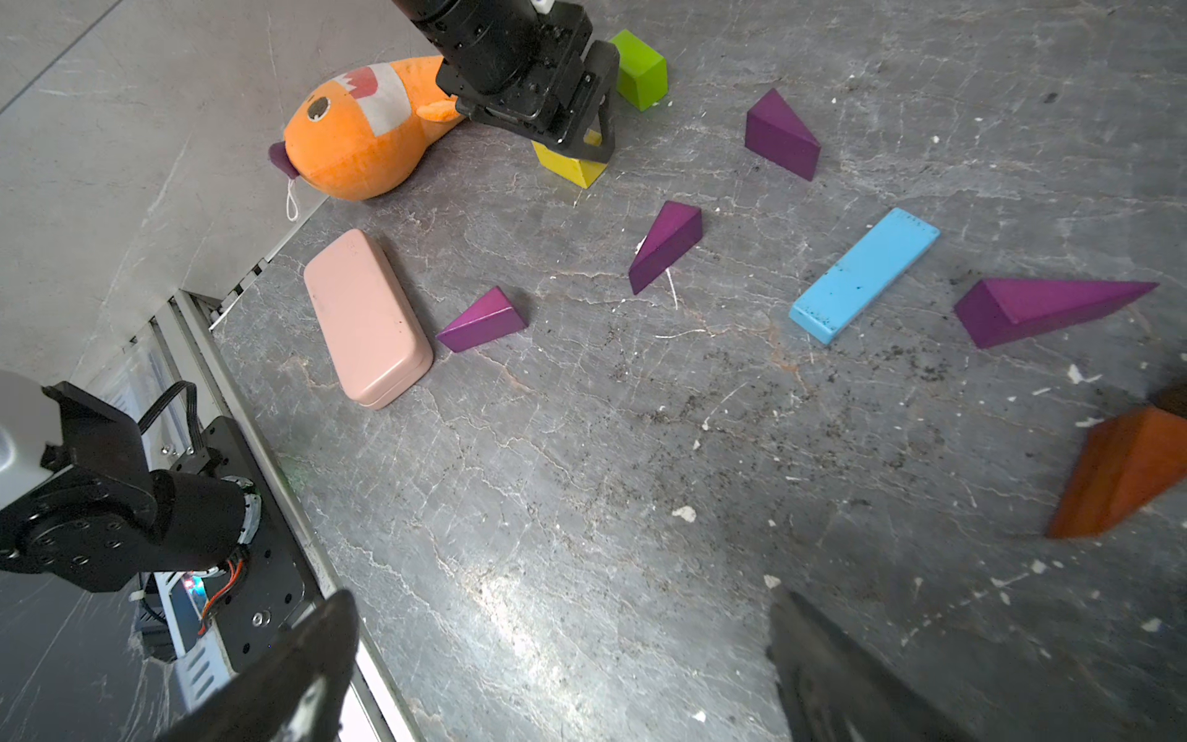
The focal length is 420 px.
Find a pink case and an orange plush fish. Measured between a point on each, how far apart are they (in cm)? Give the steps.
Pink case: at (365, 317), depth ≈ 33.7 cm
Orange plush fish: at (359, 135), depth ≈ 35.8 cm
Gap across the image ≈ 15.0 cm
Depth gap = 35.8 − 33.7 = 2.1 cm
Straight-line distance = √(gap across the image² + depth gap²) = √(15.0² + 2.1²) = 15.1 cm
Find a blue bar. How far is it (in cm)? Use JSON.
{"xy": [865, 273], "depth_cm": 24.6}
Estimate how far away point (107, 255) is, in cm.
43.4
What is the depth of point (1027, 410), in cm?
21.2
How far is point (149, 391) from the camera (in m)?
0.43
